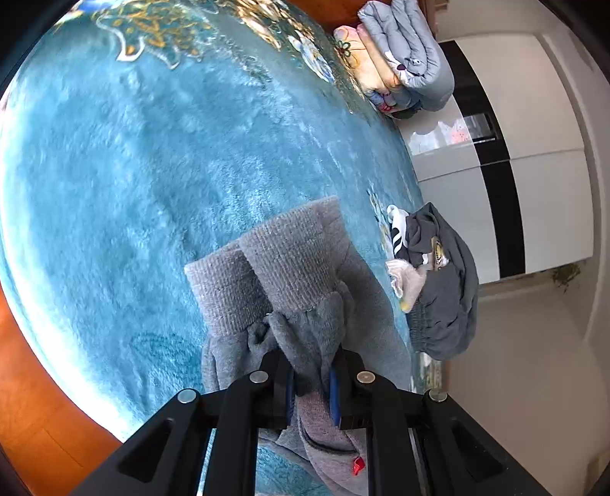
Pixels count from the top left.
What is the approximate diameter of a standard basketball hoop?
A standard basketball hoop has an inner diameter of about 46 centimetres, or 18 inches.
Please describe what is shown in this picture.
A black gripper is at a grey fabric item on a plush blue floral cover, with folded bedding, other clothing and a white and black cabinet in the background.
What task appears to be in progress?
Handling or folding laundry.
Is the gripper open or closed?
The gripper appears to be mostly closed, with a narrow gap between its fingers.
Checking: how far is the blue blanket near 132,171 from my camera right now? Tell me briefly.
Somewhere near 10.0 cm.
